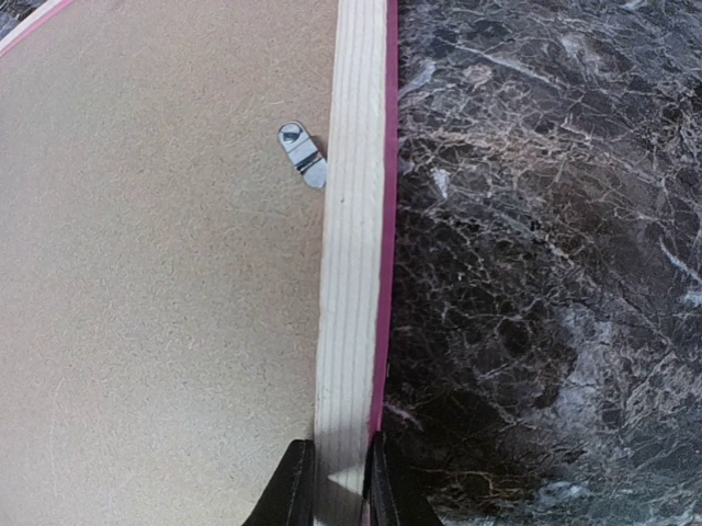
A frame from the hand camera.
As the crow flies, the metal turn clip near (302, 153) to pixel (482, 462) is 0.105 m.
Along the camera's viewing axis, the metal turn clip near (302, 153) is 0.106 m out.
Measured from the camera, pixel (120, 78) is 0.130 m away.
The camera sees pixel (104, 119) at a depth of 0.131 m.
Taking depth into account, pixel (287, 433) and pixel (112, 308) are 0.080 m apart.
